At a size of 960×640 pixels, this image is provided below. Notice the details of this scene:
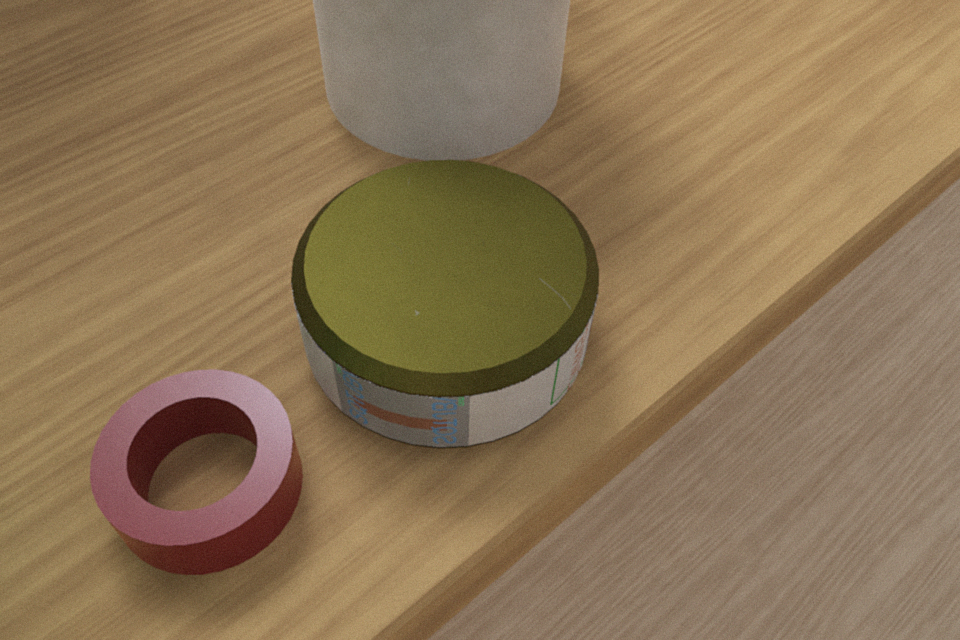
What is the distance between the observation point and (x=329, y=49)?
0.965ft

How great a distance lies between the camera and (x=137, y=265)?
0.900 feet

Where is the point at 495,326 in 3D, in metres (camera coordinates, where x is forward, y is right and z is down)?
(0.219, 0.004, 0.002)

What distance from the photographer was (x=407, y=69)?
0.910 feet

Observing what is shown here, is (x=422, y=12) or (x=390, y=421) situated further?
(x=422, y=12)

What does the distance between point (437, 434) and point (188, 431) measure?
0.226 ft

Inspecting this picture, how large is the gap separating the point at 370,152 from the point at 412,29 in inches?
2.22

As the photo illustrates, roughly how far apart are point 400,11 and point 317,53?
9.3cm

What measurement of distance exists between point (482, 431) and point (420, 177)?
78 millimetres

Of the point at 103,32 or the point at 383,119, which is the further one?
the point at 103,32

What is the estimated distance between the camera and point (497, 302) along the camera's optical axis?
224mm

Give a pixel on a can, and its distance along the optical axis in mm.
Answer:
[445,302], 224 mm

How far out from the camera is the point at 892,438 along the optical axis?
1.084 metres

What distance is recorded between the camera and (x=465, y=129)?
297 mm

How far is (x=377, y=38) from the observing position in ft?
0.891

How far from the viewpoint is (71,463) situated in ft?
0.760

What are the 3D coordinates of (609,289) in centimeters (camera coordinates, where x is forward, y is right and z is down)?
(27.3, 4.1, -1.0)

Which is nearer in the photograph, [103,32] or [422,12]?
[422,12]
